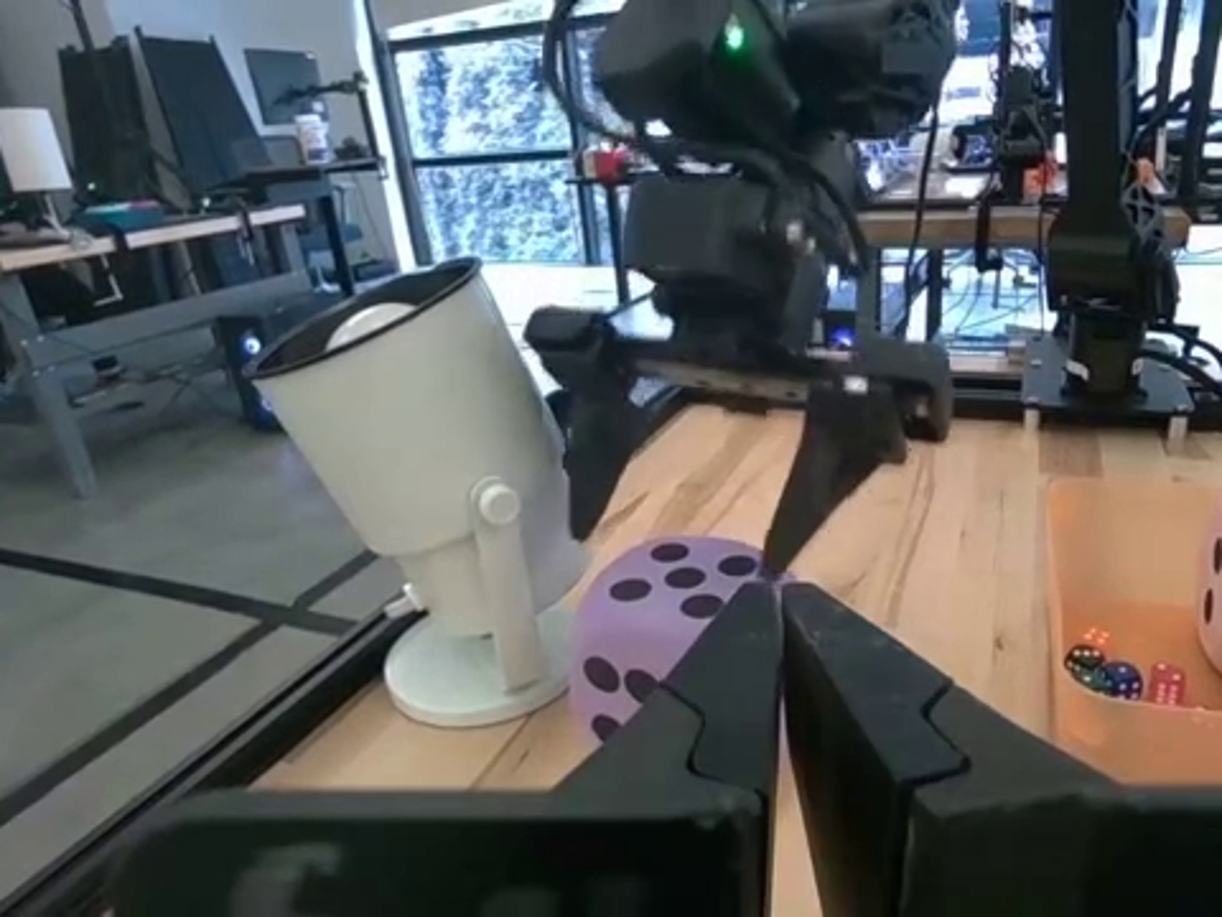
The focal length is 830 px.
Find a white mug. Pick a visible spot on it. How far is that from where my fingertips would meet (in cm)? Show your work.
Where the fingertips would meet: pixel (786, 611), depth ≈ 11.0 cm
White mug: pixel (439, 485), depth ≈ 34.2 cm
Forward = object depth − fingertip depth = 34.2 − 11.0 = 23.2 cm
Right of the fingertips ≈ -12.3 cm
Down from the fingertips ≈ -1.2 cm
Straight-line distance = √(forward² + right² + down²) = √(23.2² + (-12.3)² + (-1.2)²) = 26.3 cm
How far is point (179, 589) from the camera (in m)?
2.243
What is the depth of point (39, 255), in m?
2.562
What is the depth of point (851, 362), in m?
0.303
